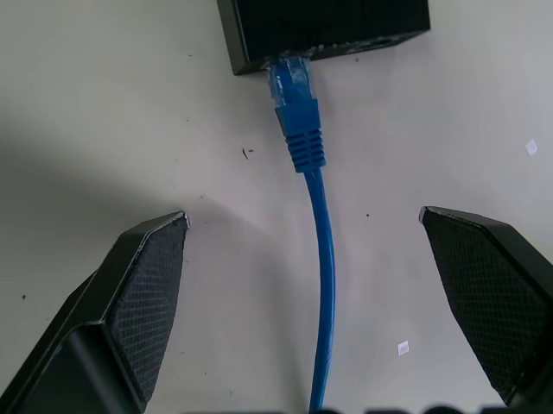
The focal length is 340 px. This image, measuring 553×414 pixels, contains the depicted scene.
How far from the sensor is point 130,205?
100 millimetres

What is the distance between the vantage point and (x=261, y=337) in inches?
4.50

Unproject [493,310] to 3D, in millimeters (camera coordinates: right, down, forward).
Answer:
(47, 22, 71)

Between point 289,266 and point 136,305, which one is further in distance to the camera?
point 289,266

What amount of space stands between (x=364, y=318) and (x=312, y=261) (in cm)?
2.9

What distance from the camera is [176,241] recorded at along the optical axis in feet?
0.299

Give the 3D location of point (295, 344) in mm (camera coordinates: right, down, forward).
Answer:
(8, 48, 118)

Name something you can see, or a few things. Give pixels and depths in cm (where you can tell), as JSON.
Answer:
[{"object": "blue Ethernet cable", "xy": [324, 260]}, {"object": "blue boot", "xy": [298, 130], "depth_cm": 9.6}]

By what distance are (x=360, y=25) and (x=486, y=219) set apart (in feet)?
0.198

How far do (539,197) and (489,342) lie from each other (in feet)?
0.328

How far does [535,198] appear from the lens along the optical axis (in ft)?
0.462

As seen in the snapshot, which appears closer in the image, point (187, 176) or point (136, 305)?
point (136, 305)

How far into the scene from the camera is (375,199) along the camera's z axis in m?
0.120

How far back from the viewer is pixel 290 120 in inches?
3.76

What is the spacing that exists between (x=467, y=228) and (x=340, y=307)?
0.055 m

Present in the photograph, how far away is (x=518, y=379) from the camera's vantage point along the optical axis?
0.065 meters

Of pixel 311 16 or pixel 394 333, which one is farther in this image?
pixel 394 333

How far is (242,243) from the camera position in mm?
110
